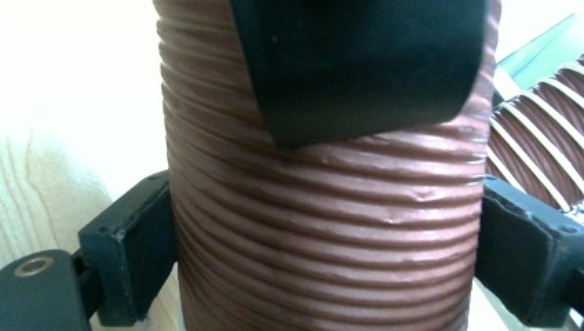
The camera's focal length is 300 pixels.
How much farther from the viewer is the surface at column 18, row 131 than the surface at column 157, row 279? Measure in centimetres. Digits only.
3.5
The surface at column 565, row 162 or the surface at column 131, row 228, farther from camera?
surface at column 565, row 162
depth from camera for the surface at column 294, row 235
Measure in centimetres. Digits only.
5.0
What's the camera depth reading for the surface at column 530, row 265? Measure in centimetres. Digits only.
6.0
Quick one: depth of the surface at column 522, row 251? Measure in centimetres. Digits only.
6.2
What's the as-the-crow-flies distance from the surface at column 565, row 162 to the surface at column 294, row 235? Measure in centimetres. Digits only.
21.9
